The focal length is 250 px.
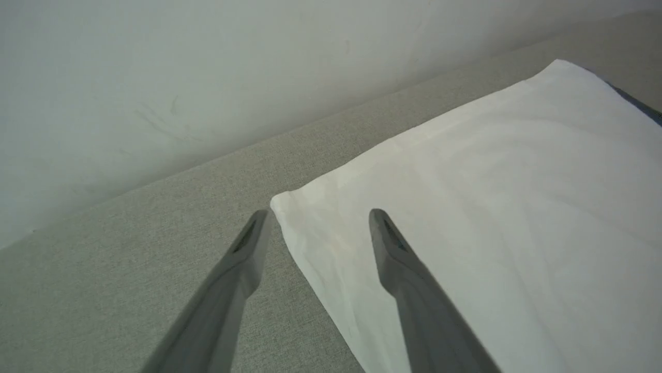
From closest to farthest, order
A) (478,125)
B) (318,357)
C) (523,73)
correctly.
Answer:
(318,357) < (478,125) < (523,73)

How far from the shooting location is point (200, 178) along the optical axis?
0.275 metres

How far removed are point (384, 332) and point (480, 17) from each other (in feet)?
1.334

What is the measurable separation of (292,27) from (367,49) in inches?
4.19

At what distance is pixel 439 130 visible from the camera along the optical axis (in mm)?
277

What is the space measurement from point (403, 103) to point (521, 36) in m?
0.284

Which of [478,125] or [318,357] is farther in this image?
[478,125]

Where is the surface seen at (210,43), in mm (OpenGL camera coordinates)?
(-120, 139, -254)

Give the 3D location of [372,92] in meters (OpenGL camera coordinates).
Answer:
(0.068, 0.138, -0.401)

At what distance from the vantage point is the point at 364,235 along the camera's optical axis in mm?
219

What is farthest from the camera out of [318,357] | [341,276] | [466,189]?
[466,189]

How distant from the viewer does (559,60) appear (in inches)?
12.82

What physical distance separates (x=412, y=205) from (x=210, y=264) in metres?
0.185

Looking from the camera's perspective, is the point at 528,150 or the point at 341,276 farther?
the point at 528,150

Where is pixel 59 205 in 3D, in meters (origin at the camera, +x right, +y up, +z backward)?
(-0.411, -0.037, -0.369)

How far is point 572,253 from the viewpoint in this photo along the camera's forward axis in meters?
0.199

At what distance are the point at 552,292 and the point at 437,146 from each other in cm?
15.4

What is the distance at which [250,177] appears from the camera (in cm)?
26.6

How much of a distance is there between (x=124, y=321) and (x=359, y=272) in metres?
0.195

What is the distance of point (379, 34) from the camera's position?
0.313 meters

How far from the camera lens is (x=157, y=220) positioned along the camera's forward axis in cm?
24.8

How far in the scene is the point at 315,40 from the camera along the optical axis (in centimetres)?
29.0

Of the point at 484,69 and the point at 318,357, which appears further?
the point at 484,69
